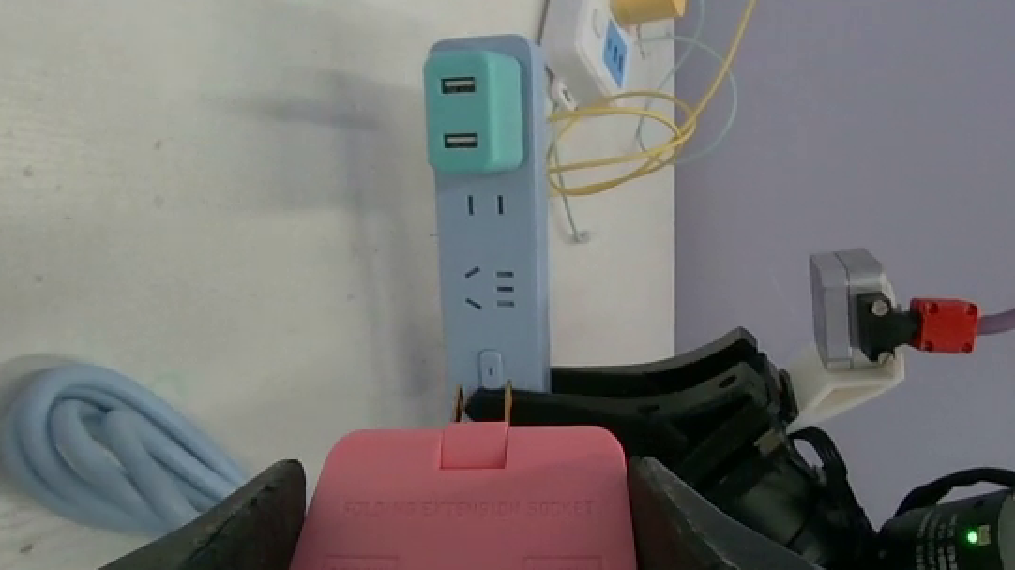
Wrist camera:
### How wide should I open the fingers to get around the teal plug at (473, 87)?
34 millimetres

### How far away does the teal plug at (473, 87) sit from the point where this was shot?
239 millimetres

### What's the spatial distance between the pink adapter at (466, 555) and the teal plug at (473, 87)?
166 millimetres

